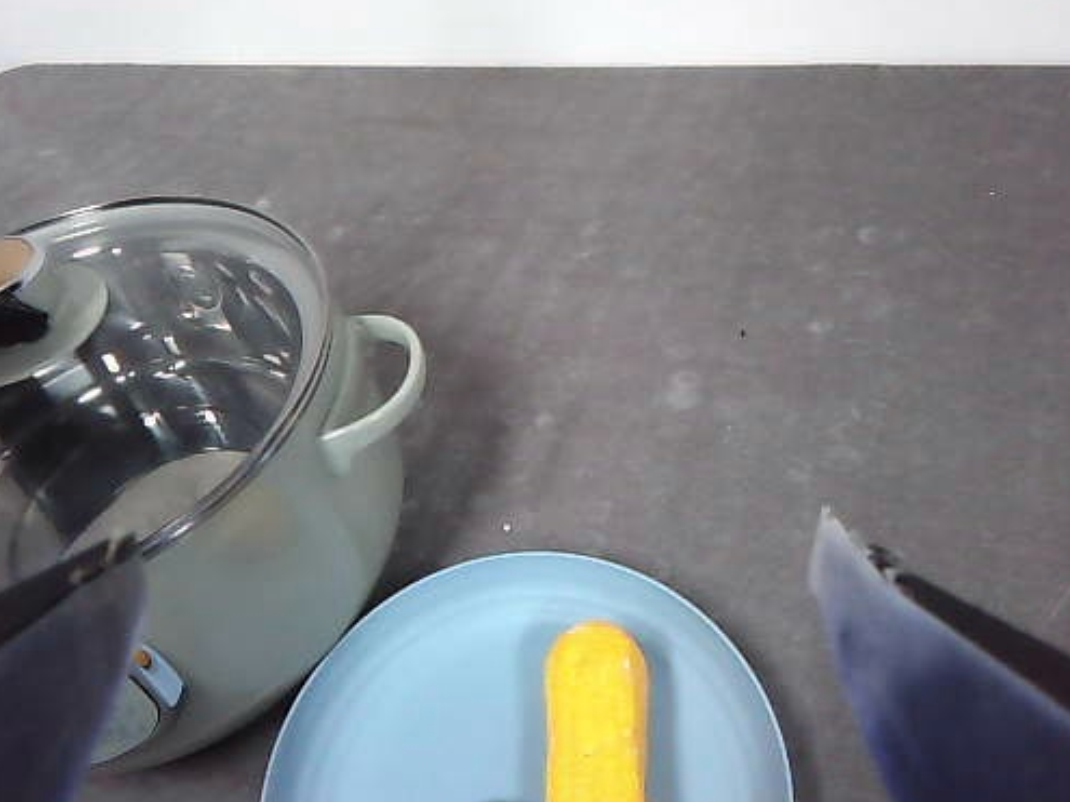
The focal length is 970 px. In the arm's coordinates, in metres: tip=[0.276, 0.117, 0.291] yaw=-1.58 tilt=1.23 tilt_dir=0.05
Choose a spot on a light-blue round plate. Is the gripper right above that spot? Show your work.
Light-blue round plate: pixel (409, 723)
Where the gripper would land: below the picture
Error right in the picture ≈ -0.072 m
Error up in the picture ≈ 0.128 m
Picture right, in the arm's axes = (cos(yaw), sin(yaw)) = (cos(-1.58), sin(-1.58)) = (-0.009, -1.000)
Picture up, in the arm's axes = (-sin(yaw), cos(yaw)) = (1.000, -0.009)
Move = error right × picture right + error up × picture up = -0.072 × (-0.009, -1.000) + 0.128 × (1.000, -0.009) = (0.129, 0.071) m
Goal = tip + move = (0.276, 0.117) + (0.129, 0.071) = (0.405, 0.188) m
Distance to move = √(0.129² + 0.071²) = 0.147 m
Lined up (within 0.02 m)? 0.147 ≥ 0.02, so no
